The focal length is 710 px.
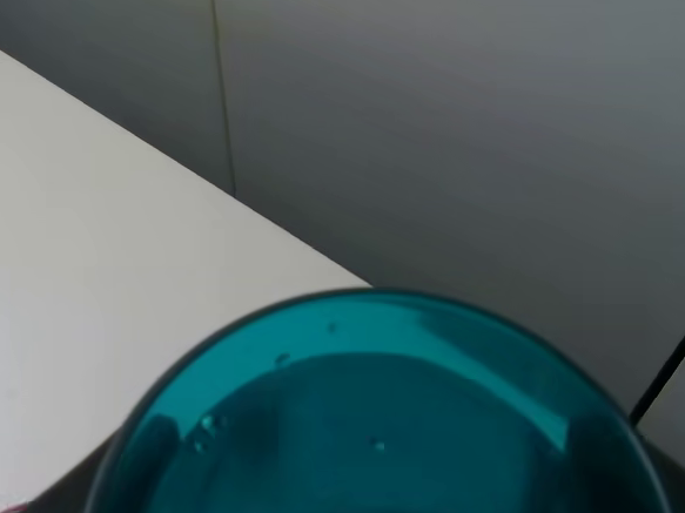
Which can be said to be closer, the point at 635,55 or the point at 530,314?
the point at 635,55

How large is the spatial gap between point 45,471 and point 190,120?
1.345ft

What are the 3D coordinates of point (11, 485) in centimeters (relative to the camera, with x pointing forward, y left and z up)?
(30.8, 14.0, -9.7)

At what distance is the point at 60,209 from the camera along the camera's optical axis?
1.345 ft

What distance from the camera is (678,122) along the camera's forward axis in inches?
14.55

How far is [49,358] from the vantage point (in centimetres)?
34.8

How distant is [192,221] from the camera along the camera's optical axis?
406 mm

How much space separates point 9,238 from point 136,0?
0.292 metres

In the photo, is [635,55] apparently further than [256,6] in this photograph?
No

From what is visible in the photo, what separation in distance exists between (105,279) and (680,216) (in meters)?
0.314

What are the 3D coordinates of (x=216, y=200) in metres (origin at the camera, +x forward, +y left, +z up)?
(0.417, 0.073, 0.033)

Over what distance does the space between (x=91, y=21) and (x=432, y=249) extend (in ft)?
1.273

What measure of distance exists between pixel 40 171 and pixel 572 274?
339 millimetres

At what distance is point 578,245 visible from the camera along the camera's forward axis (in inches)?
17.98

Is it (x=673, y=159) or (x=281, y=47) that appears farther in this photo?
(x=281, y=47)

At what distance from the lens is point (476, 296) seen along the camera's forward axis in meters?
0.549

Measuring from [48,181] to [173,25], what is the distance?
224mm

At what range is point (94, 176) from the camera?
42.7 centimetres

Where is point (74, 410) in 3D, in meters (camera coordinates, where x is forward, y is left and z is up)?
(0.331, 0.122, -0.070)

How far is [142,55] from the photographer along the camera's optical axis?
647 mm

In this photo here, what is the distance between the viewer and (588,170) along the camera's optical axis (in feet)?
1.381
